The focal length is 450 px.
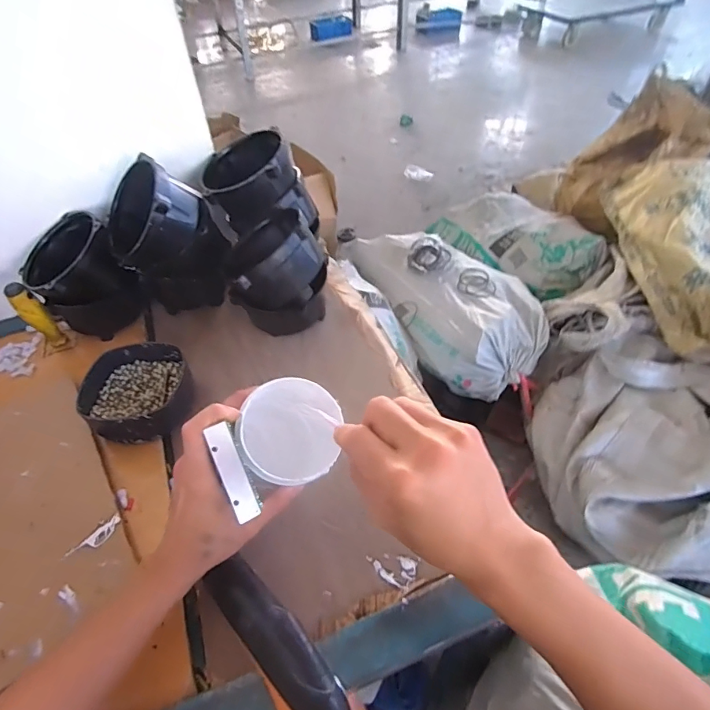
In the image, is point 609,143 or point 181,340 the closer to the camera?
point 181,340

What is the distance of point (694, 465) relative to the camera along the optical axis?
3.344 feet

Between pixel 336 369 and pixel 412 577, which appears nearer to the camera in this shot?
pixel 412 577

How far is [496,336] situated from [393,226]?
1.359m

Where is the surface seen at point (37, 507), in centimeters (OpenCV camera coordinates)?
(-33.7, 16.2, 45.1)

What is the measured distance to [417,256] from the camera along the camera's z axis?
1510mm

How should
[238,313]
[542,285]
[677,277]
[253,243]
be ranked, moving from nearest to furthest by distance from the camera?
1. [253,243]
2. [238,313]
3. [677,277]
4. [542,285]

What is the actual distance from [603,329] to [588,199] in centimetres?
71.6

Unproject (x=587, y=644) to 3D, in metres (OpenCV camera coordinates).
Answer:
(0.127, 0.160, 0.246)

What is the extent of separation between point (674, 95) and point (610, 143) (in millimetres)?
214

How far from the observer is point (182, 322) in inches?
26.21

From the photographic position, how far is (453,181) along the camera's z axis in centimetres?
268.8

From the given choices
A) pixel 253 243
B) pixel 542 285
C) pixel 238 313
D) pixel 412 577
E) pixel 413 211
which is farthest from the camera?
pixel 413 211

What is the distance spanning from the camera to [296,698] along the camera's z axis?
0.308 metres

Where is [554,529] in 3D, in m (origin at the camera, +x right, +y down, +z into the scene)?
(0.529, 0.469, 1.202)

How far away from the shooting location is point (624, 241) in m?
1.448

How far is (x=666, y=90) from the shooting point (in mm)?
1637

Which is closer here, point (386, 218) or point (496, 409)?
point (496, 409)

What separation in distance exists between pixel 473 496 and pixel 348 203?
2566 mm

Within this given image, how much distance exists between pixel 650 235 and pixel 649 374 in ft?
1.397

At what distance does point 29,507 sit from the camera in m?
0.451

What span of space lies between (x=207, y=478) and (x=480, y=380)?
40.51 inches

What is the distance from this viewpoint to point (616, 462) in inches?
43.38
